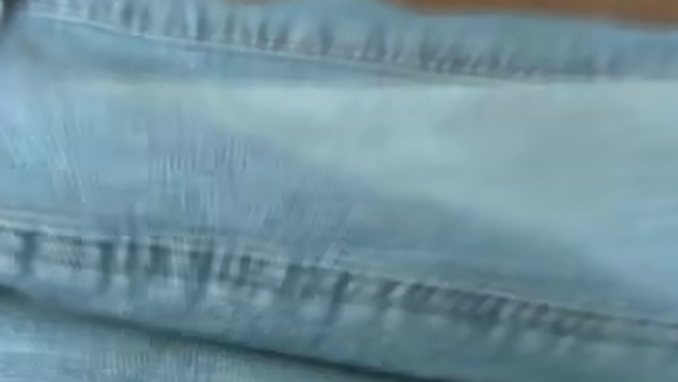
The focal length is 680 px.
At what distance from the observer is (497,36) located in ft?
0.680

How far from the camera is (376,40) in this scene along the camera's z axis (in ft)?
0.652

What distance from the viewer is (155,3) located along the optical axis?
0.190m

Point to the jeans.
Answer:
(516,255)

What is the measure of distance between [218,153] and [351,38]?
0.177ft

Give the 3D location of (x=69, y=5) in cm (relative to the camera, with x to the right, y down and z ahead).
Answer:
(-7.2, -5.0, 18.4)

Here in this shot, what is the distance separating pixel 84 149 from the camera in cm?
16.7

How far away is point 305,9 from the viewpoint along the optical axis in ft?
0.652

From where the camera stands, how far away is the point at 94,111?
0.567 feet

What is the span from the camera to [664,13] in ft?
0.741

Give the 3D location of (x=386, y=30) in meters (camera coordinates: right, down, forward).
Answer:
(0.014, -0.047, 0.201)

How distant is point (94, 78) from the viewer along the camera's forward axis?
177mm
